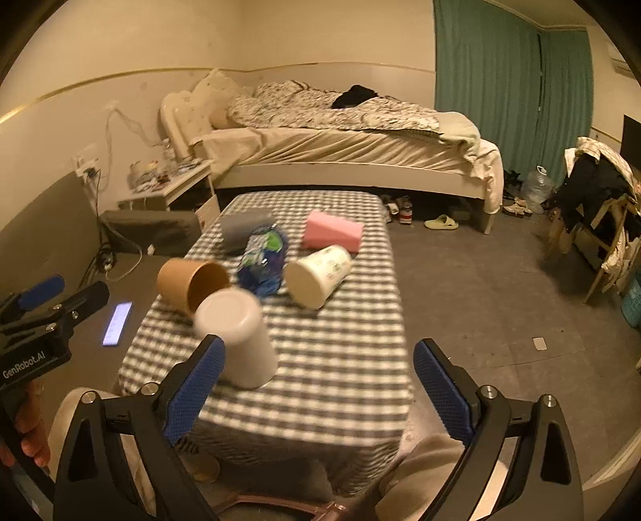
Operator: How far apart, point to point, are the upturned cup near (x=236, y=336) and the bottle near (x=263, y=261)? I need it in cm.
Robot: About 14.4 centimeters.
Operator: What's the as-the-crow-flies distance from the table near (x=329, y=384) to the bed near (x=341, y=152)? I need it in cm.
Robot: About 127.6 centimeters.
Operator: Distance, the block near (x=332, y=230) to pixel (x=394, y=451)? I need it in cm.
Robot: About 34.9 centimeters.
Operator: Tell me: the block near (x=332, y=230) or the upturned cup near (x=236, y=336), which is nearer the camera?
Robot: The upturned cup.
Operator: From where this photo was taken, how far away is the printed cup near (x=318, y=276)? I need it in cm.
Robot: About 30.7 centimeters.
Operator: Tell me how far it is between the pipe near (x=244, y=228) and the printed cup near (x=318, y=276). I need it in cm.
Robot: About 19.2 centimeters.
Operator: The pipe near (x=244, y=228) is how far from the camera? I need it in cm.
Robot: About 42.1 centimeters.
